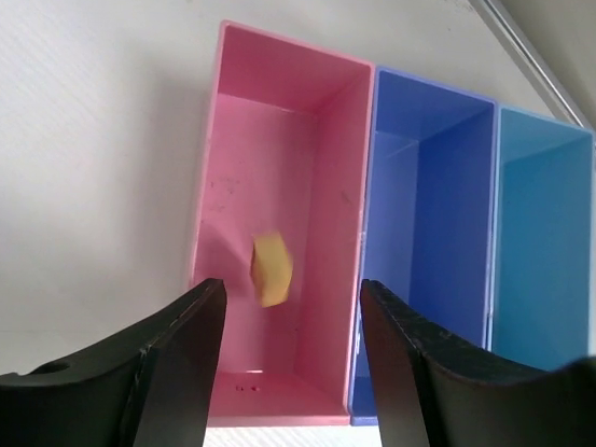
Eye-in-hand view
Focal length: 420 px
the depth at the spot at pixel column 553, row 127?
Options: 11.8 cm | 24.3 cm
24.3 cm
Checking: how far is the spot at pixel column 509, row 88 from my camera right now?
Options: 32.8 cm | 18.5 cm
32.8 cm
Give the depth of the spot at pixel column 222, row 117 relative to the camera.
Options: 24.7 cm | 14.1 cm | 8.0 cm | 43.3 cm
24.7 cm
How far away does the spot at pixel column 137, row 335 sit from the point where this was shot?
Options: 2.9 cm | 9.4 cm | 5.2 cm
9.4 cm
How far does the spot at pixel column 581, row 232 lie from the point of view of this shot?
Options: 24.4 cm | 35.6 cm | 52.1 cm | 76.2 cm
24.4 cm
